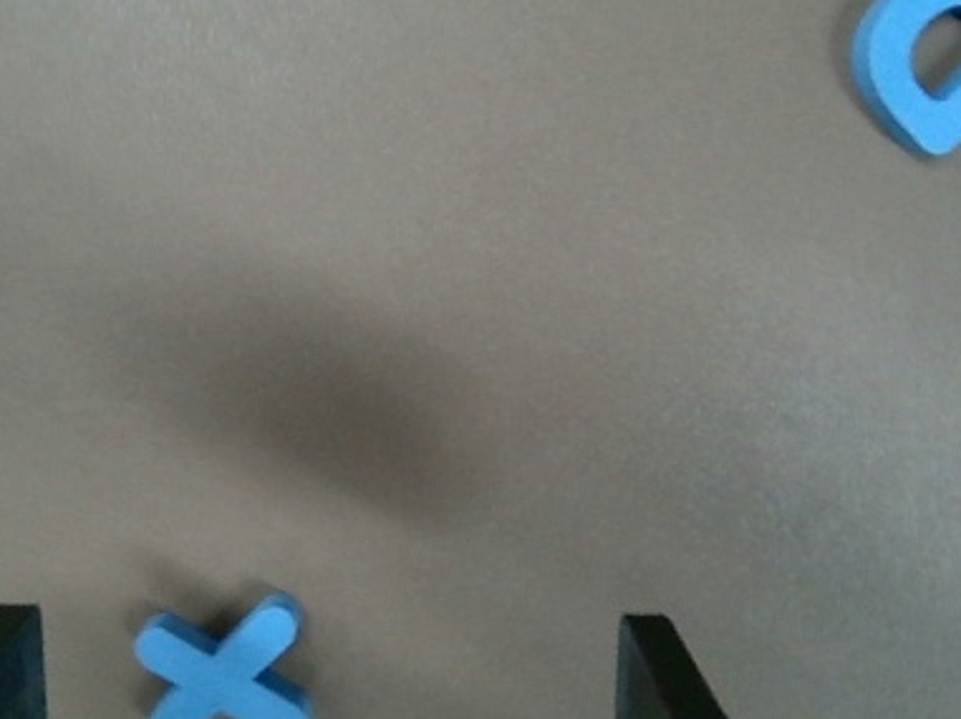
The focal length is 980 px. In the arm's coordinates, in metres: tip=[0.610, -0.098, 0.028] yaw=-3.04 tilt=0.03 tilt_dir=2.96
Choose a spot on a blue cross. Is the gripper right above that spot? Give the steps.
Blue cross: at (220, 679)
Going straight down, the gripper lands at: (338, 583)
Gap right in the image ≈ -0.024 m
Gap up in the image ≈ -0.017 m
Image right, in the arm's axes = (cos(yaw), sin(yaw)) = (cos(-3.04), sin(-3.04)) = (-0.995, -0.101)
Image up, in the arm's axes = (-sin(yaw), cos(yaw)) = (0.101, -0.995)
Move = gap right · image right + gap up · image up = -0.024 · (-0.995, -0.101) + (-0.017) · (0.101, -0.995) = (0.022, 0.019) m
New position = tip + move = (0.610, -0.098) + (0.022, 0.019) = (0.632, -0.079) m
Distance to move = √(0.022² + 0.019²) = 0.029 m
Lined up (within 0.02 m)? 0.029 ≥ 0.02, so no
